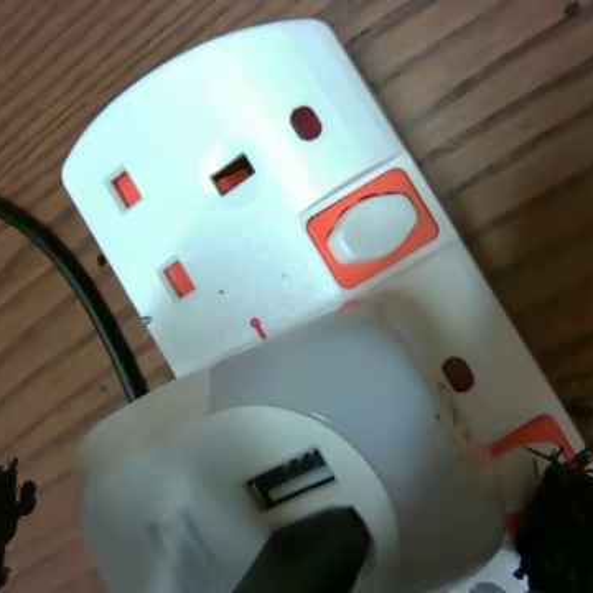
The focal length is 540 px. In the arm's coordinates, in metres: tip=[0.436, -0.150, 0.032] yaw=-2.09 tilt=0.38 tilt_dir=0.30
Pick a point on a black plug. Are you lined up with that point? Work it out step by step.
Black plug: pixel (322, 541)
Going straight down, the gripper lands at: (275, 490)
Offset right in the picture ≈ 0.013 m
Offset up in the picture ≈ 0.007 m (measured parallel to the ground, though from here the point appears below the landing spot)
Picture right, in the arm's axes = (cos(yaw), sin(yaw)) = (cos(-2.09), sin(-2.09)) = (-0.496, -0.868)
Picture up, in the arm's axes = (-sin(yaw), cos(yaw)) = (0.868, -0.496)
Move = offset right × picture right + offset up × picture up = 0.013 × (-0.496, -0.868) + 0.007 × (0.868, -0.496) = (0.000, -0.015) m
Target = tip + move = (0.436, -0.150) + (0.000, -0.015) = (0.436, -0.165) m
Distance to move = √(0.000² + (-0.015)²) = 0.015 m
Lined up (within 0.02 m)? 0.015 < 0.02, so yes
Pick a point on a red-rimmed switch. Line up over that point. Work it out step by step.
Red-rimmed switch: pixel (369, 231)
Going straight down, the gripper lands at: (275, 490)
Offset right in the picture ≈ 0.012 m
Offset up in the picture ≈ 0.045 m
Picture right, in the arm's axes = (cos(yaw), sin(yaw)) = (cos(-2.09), sin(-2.09)) = (-0.496, -0.868)
Picture up, in the arm's axes = (-sin(yaw), cos(yaw)) = (0.868, -0.496)
Move = offset right × picture right + offset up × picture up = 0.012 × (-0.496, -0.868) + 0.045 × (0.868, -0.496) = (0.033, -0.033) m
Target = tip + move = (0.436, -0.150) + (0.033, -0.033) = (0.469, -0.183) m
Distance to move = √(0.033² + (-0.033)²) = 0.047 m
Lined up before the move (within 0.02 m)? 0.047 ≥ 0.02, so no
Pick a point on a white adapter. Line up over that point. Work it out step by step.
White adapter: pixel (247, 430)
Going straight down, the gripper lands at: (275, 490)
Offset right in the picture ≈ 0.001 m
Offset up in the picture ≈ 0.019 m
Picture right, in the arm's axes = (cos(yaw), sin(yaw)) = (cos(-2.09), sin(-2.09)) = (-0.496, -0.868)
Picture up, in the arm's axes = (-sin(yaw), cos(yaw)) = (0.868, -0.496)
Move = offset right × picture right + offset up × picture up = 0.001 × (-0.496, -0.868) + 0.019 × (0.868, -0.496) = (0.016, -0.010) m
Target = tip + move = (0.436, -0.150) + (0.016, -0.010) = (0.452, -0.160) m
Distance to move = √(0.016² + (-0.010)²) = 0.019 m
Lined up before the move (within 0.02 m)? 0.019 < 0.02, so yes
